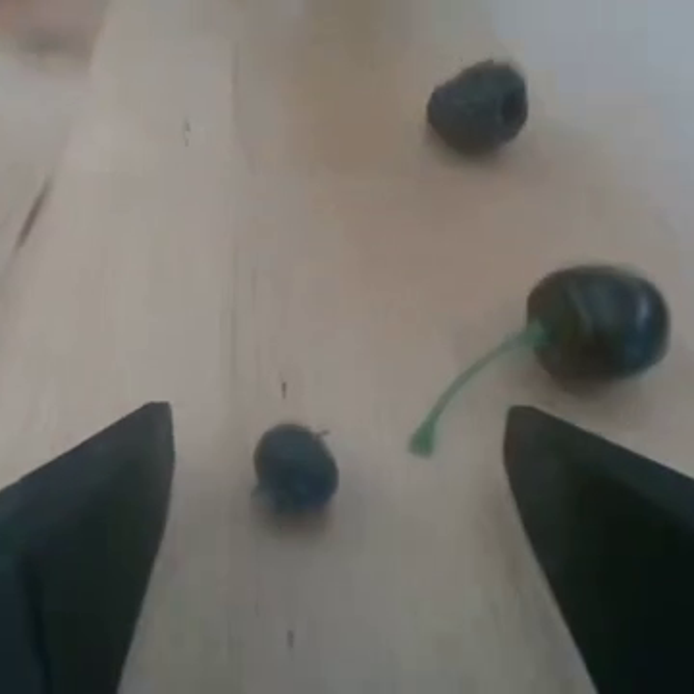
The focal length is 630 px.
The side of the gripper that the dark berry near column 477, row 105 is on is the right.
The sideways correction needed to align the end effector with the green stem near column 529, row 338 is four centimetres right.
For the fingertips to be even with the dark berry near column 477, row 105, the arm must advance eight centimetres.
